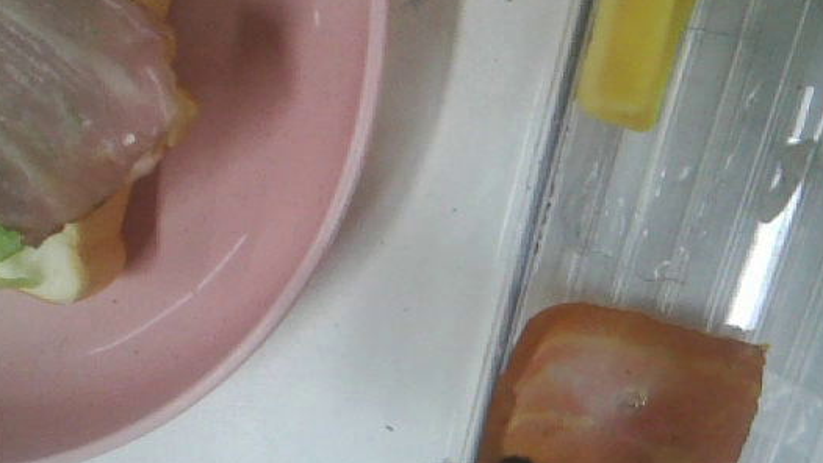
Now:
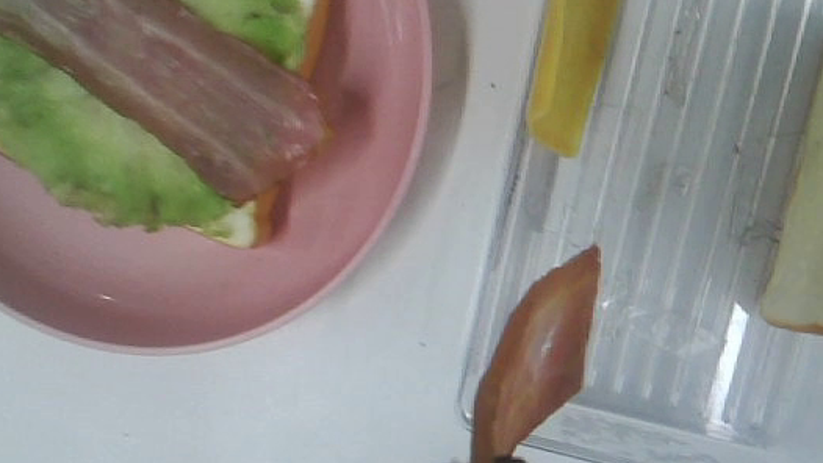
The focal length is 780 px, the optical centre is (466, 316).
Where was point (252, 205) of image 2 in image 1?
[73, 231]
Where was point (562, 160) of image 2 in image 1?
[628, 135]
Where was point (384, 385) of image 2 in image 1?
out of view
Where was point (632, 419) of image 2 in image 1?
out of view
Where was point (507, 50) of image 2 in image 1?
out of view
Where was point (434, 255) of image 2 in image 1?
[408, 292]
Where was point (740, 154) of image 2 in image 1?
out of view
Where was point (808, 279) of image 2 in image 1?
out of view
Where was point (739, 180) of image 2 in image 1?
out of view
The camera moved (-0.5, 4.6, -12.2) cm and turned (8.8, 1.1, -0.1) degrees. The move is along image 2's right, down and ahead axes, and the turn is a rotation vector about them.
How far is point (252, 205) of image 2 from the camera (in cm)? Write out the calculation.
Match in image 1: (73, 231)
Lens distortion: small
Corrected for the turn = (73, 231) rotated by (-8.8, -1.1, 0.1) degrees = (56, 350)
Parallax in x = 56 - 252 = -196 px
Pixels from centre = 56 - 466 = -410 px
Depth = (focal length * move right - pixels from centre * move ahead) / parallax = (780 * (-0.5) - (-410) * (-12.2)) / (-196) = (-390 - 5002) / (-196) = -5392 / (-196) = 27.5 cm
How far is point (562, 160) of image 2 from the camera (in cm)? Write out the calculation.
Match in image 1: (628, 135)
Lens distortion: small
Corrected for the turn = (628, 135) rotated by (-8.8, -1.1, 0.1) degrees = (609, 259)
Parallax in y = 259 - 160 = 99 px
Pixels from centre = 259 - 316 = -57 px
Depth = (focal length * move down - pixels from centre * move ahead) / parallax = (780 * 4.6 - (-57) * (-12.2)) / 99 = (3588 - 695.4) / 99 = 2892.6 / 99 = 29.2 cm
